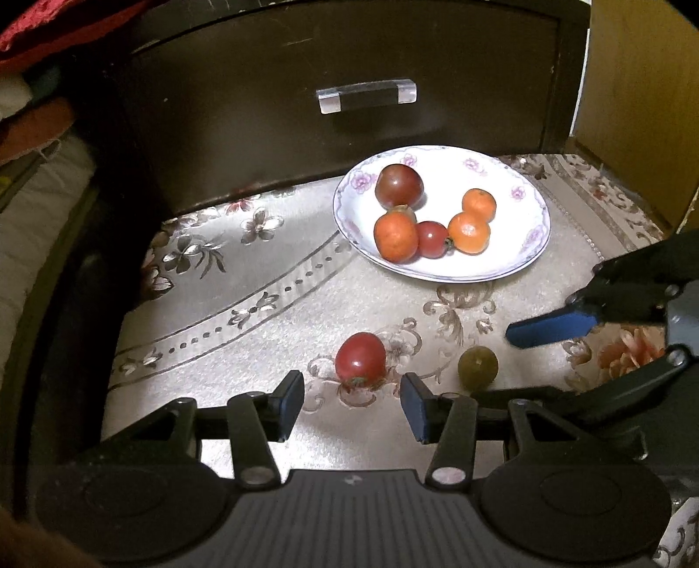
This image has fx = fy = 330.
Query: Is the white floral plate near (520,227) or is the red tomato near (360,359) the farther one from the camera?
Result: The white floral plate is deeper.
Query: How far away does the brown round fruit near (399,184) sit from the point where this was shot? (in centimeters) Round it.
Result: Its depth is about 25 cm.
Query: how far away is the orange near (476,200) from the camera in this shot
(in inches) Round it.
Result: Around 10 in.
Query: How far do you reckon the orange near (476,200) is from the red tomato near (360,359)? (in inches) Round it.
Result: It comes to 7 in.
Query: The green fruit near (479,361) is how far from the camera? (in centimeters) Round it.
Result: About 17 cm.
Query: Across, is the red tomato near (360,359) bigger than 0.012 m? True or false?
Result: true
